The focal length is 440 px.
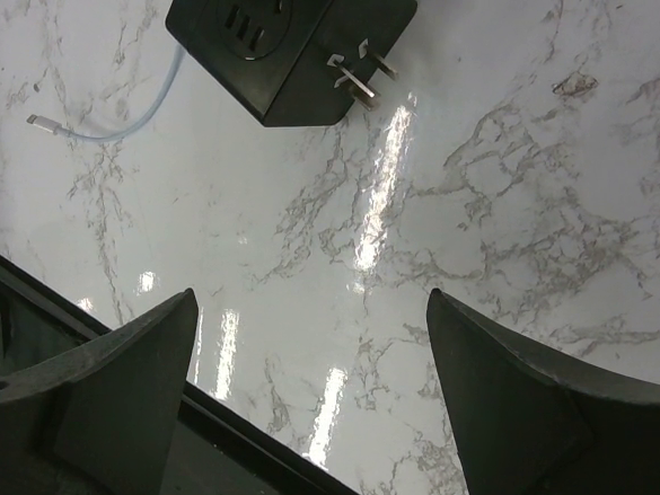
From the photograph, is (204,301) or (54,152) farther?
(54,152)

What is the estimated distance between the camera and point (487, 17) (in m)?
0.162

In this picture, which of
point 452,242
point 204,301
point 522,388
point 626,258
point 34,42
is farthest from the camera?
point 34,42

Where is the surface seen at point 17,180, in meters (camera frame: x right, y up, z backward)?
(-0.258, 0.055, -0.352)

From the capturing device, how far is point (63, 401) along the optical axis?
0.072m

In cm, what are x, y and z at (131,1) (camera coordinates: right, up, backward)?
(-11.4, 14.1, -24.5)

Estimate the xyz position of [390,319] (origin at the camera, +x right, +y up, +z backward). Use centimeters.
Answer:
(2.9, -3.5, -21.4)

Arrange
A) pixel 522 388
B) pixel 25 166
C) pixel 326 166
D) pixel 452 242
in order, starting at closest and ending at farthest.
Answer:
pixel 522 388, pixel 452 242, pixel 326 166, pixel 25 166

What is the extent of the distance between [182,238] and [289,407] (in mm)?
122

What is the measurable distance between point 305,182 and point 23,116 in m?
0.257

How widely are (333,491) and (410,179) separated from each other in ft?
0.630

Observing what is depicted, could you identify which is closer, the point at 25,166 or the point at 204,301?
the point at 204,301

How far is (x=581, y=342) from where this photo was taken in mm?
175

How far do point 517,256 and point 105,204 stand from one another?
265 millimetres

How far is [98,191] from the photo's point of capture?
11.89 inches

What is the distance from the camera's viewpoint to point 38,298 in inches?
15.15

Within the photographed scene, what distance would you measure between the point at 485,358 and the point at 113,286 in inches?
11.61

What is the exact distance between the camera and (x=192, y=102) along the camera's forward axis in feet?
0.790

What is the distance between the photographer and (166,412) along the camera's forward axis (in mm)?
119

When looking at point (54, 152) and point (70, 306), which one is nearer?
point (54, 152)

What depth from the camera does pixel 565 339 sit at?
17.7 centimetres

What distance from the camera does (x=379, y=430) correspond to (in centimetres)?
23.3

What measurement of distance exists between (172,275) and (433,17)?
0.213m
